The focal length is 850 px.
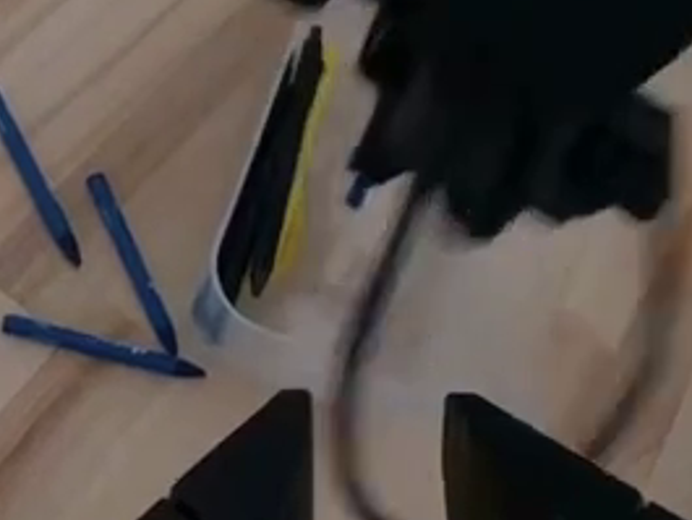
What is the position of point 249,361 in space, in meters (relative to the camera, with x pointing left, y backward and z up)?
(0.045, -0.386, -0.047)

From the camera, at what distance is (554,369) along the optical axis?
0.457m

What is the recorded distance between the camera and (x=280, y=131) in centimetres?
41.3

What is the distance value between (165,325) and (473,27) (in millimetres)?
214

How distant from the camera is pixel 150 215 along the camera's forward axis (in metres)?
0.385

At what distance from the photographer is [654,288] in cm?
50.3

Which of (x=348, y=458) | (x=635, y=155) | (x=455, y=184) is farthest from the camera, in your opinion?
(x=348, y=458)

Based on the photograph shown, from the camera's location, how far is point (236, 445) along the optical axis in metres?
0.086

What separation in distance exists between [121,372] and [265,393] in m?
0.066

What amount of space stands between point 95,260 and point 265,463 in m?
0.306

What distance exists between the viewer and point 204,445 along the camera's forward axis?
36.6cm

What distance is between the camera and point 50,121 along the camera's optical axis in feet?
1.242

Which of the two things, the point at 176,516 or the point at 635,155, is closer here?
the point at 176,516

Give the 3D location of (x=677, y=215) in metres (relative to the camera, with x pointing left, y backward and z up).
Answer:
(-0.203, -0.529, 0.027)

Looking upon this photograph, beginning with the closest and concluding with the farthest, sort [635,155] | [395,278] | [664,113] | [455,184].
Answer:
[455,184], [635,155], [664,113], [395,278]

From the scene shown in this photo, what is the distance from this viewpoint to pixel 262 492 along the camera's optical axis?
0.075 meters

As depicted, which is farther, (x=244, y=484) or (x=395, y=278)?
(x=395, y=278)

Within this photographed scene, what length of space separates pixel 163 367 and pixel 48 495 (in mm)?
70

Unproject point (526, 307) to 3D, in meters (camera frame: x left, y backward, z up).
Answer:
(-0.096, -0.461, -0.026)

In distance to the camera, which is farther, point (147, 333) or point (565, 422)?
point (565, 422)

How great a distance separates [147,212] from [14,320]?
0.078m

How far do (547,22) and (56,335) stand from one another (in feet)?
0.788

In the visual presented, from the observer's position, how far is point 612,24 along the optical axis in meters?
0.197
